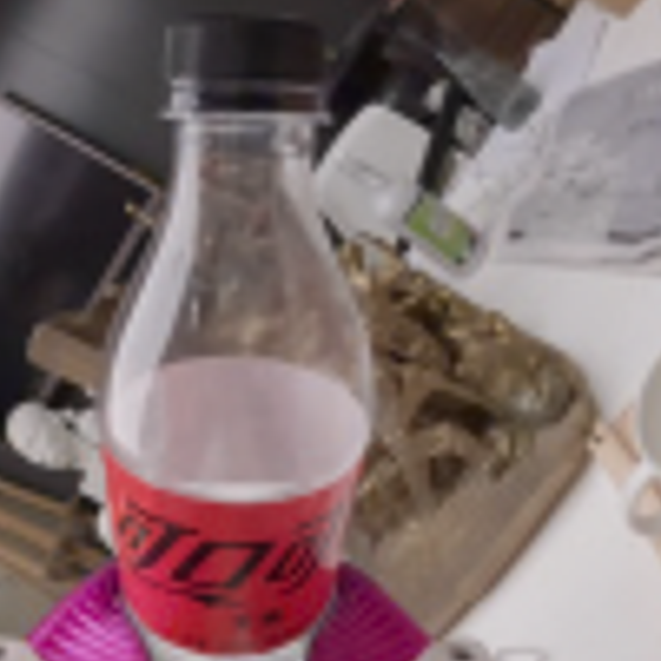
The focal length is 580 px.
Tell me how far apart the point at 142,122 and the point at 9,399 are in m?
1.425

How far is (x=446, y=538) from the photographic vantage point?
43.1 cm

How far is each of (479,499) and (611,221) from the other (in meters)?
0.282

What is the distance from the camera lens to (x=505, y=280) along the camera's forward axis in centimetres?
63.8

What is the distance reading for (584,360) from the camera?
0.458 metres

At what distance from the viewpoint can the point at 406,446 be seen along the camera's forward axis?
428 millimetres

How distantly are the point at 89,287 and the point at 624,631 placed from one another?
2.346 meters

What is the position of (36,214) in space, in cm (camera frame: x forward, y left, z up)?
(213.1, 119.8, 48.7)

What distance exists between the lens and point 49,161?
6.782 feet

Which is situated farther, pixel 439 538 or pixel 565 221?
pixel 565 221

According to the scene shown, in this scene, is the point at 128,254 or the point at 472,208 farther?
the point at 128,254

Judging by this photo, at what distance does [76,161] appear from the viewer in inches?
81.97

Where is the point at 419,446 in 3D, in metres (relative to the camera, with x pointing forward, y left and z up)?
(0.427, -0.069, -0.086)

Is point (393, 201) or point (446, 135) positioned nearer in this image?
point (393, 201)

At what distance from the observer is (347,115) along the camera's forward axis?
82.98 inches

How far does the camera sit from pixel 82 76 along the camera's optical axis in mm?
2037

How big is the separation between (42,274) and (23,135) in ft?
1.976

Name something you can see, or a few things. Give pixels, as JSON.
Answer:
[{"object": "red label", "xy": [234, 551]}, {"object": "black cap", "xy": [234, 62]}, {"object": "clear plastic bottle", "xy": [234, 426]}]
